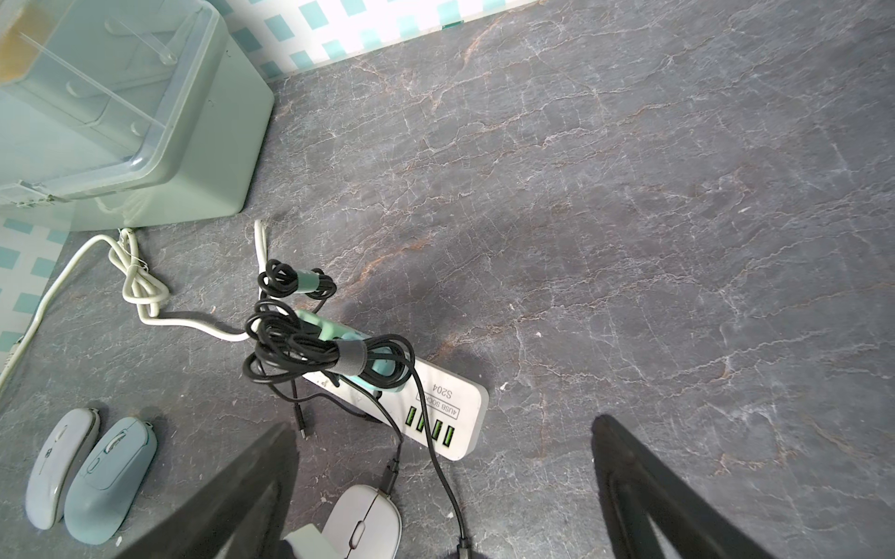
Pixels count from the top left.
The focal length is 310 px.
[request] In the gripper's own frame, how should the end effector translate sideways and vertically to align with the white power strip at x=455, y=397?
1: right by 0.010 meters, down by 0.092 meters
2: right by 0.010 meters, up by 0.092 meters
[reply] 1
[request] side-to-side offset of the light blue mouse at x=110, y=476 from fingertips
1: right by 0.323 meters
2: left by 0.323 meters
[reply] 2
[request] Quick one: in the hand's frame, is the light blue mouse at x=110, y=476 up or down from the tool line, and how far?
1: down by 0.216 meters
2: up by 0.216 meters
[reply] 1
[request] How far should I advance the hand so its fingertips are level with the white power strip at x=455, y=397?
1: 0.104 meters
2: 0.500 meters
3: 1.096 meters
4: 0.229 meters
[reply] 1
